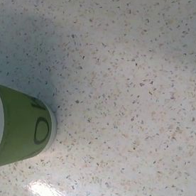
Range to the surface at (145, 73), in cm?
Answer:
27.1 cm
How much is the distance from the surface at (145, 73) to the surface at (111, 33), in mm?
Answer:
58 mm
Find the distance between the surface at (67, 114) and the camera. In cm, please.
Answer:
29.9 cm
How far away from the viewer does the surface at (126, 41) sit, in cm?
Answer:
28.3 cm
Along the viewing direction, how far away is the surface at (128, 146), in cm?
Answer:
26.9 cm
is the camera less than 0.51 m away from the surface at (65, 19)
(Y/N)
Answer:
Y
